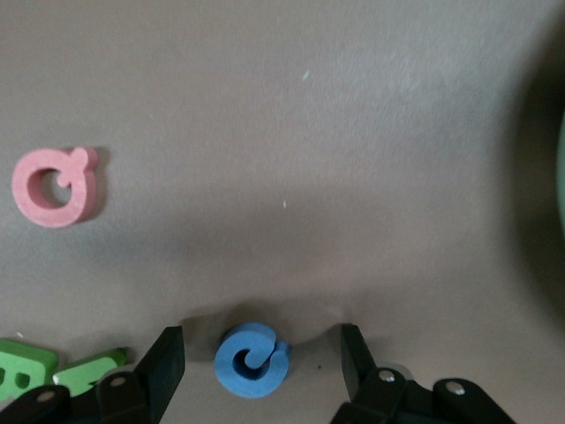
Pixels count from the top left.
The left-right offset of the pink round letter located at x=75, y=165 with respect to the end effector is 7.5 centimeters left.
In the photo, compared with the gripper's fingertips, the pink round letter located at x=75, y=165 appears higher.
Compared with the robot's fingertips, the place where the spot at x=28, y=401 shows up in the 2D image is lower.
